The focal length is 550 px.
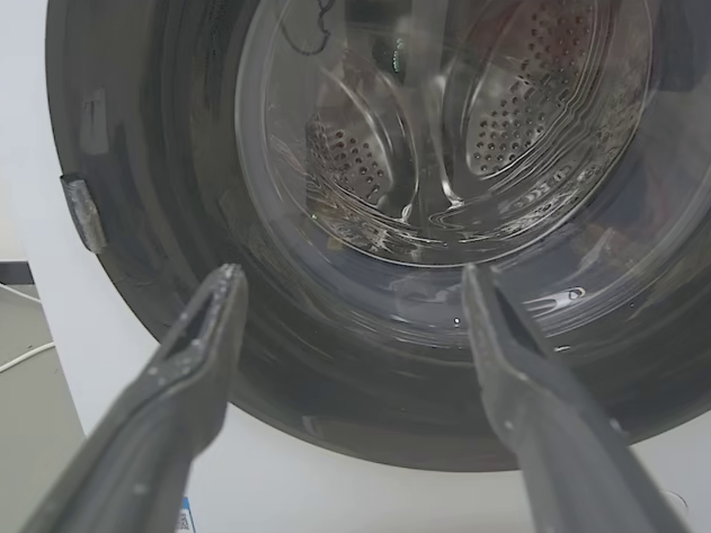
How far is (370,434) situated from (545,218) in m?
0.215

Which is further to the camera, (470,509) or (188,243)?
(470,509)

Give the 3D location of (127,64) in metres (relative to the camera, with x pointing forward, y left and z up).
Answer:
(0.292, 0.121, 0.108)

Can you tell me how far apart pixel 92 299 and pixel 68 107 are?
15.5 centimetres

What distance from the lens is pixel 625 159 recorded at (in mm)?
390

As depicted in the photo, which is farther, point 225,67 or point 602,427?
point 225,67

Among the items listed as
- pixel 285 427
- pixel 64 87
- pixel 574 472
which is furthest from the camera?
pixel 285 427

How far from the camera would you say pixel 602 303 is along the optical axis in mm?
395

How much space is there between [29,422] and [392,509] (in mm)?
595

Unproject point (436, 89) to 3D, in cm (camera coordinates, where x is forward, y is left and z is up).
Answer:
(37.9, -5.6, 12.3)

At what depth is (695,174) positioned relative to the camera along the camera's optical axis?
35.4 cm

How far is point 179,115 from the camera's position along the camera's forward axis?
316mm

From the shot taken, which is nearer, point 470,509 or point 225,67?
point 225,67

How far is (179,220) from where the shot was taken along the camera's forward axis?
0.346 metres

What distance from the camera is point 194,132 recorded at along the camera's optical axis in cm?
32.5

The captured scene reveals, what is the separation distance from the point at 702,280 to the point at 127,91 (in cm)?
37.7

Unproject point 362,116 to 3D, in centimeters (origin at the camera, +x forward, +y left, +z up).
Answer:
(38.9, -0.5, 10.6)

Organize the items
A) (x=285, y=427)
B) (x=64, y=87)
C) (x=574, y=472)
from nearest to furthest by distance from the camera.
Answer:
(x=574, y=472)
(x=64, y=87)
(x=285, y=427)

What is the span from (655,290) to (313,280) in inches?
9.37

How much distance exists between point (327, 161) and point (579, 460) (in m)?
0.348

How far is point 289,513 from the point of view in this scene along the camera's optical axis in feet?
1.833

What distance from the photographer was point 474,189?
423 millimetres

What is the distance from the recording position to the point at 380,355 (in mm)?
413
